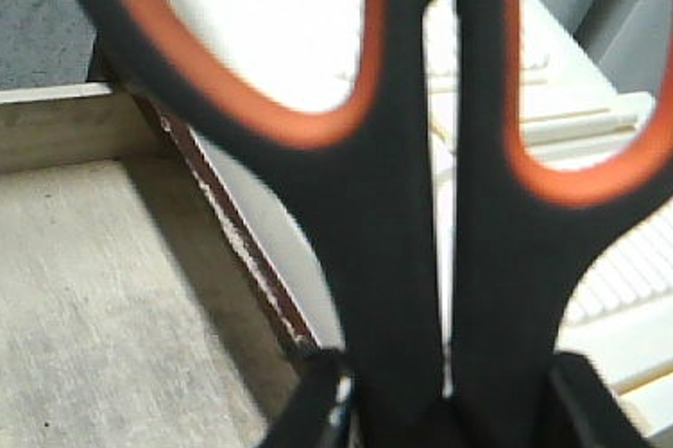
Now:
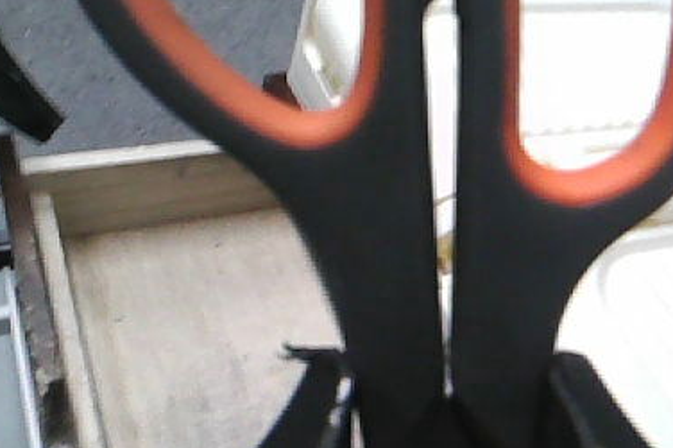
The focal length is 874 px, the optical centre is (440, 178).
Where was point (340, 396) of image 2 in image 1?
on the gripper
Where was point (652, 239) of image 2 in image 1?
hidden
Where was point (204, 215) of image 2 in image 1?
[31, 168]
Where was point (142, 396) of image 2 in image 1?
out of view
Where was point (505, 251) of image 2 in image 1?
moved
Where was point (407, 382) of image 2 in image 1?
moved
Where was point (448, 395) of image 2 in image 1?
moved
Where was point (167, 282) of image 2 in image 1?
out of view
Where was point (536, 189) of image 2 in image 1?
moved
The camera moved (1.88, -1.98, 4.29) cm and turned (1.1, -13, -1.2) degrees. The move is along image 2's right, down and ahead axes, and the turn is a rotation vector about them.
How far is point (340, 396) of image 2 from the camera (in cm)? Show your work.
Match in image 1: it moves with the camera, so can't triangulate
Estimated depth ≈ 9.9 cm
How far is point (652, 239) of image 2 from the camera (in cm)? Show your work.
Match in image 1: hidden, so can't triangulate
Estimated depth ≈ 35.5 cm
